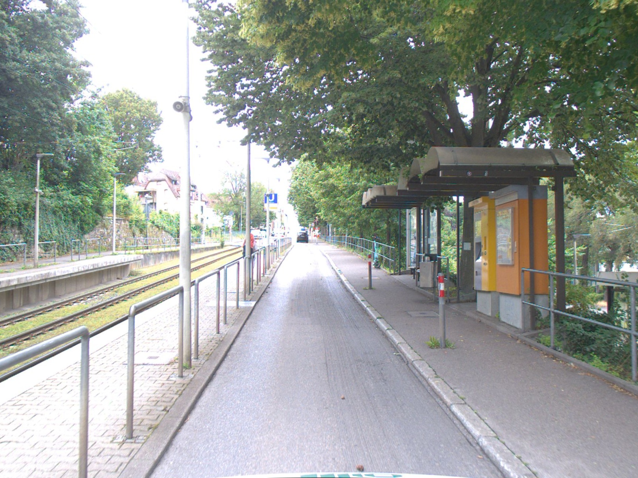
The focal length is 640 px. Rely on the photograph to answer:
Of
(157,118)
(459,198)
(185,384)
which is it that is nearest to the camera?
(185,384)

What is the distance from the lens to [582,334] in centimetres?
902

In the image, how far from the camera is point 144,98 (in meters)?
65.5

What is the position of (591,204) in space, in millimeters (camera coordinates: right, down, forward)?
(6923, -839, 16362)

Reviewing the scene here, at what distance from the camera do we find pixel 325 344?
895 cm

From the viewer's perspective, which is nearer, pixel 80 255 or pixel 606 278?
pixel 606 278

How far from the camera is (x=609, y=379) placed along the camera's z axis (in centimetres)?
637

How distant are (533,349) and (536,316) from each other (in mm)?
1272

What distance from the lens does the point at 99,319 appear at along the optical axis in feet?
62.0

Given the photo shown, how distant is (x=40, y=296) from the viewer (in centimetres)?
2337

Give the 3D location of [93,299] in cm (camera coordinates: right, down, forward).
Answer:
(-861, 221, 2456)

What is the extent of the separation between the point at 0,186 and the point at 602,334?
82.1 ft

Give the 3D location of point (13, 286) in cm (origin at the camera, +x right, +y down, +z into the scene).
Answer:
(-935, 138, 1972)

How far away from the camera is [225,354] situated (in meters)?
8.06

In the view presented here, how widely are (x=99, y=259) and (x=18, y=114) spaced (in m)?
7.70

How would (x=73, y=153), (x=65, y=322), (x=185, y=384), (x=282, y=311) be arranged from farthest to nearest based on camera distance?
(x=73, y=153) > (x=65, y=322) > (x=282, y=311) > (x=185, y=384)

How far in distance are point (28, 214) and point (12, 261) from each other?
2482 mm

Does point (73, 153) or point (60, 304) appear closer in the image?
point (60, 304)

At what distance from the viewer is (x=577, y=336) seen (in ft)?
29.6

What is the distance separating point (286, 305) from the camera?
13.9m

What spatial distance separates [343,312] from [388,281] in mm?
7287

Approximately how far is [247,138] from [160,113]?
51.7m
